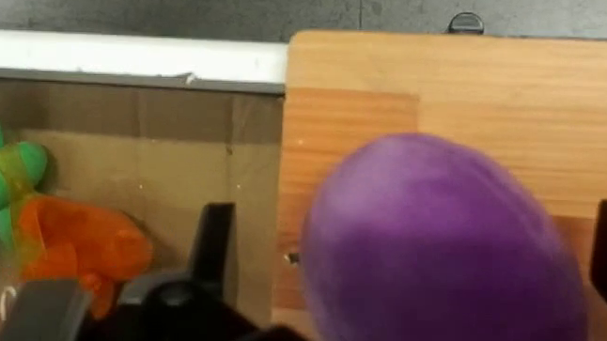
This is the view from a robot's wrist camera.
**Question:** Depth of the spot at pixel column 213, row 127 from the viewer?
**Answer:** about 0.287 m

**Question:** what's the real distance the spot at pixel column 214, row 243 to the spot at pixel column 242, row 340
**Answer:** about 0.040 m

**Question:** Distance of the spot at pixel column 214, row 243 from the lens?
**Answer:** about 0.135 m

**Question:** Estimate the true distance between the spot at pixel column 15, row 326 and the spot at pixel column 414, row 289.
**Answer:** about 0.082 m

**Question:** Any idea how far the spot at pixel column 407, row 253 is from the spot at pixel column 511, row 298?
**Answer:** about 0.024 m

